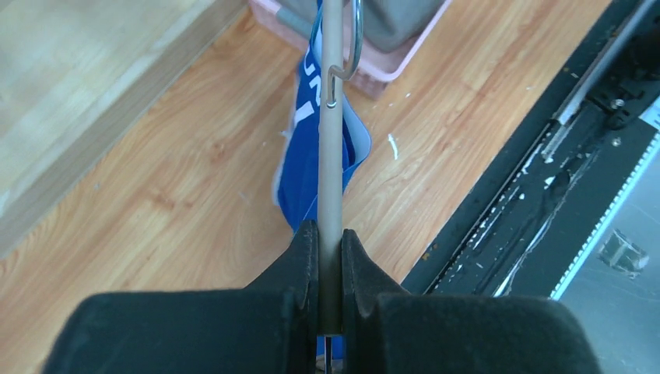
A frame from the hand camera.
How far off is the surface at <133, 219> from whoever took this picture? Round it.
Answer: 0.39 metres.
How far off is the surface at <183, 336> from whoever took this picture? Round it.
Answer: 0.03 metres.
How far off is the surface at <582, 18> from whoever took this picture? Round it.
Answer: 0.47 metres.
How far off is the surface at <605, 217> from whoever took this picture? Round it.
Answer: 0.42 metres.
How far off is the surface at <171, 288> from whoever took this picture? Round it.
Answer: 0.39 metres.
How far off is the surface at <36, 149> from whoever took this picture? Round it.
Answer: 0.39 metres.
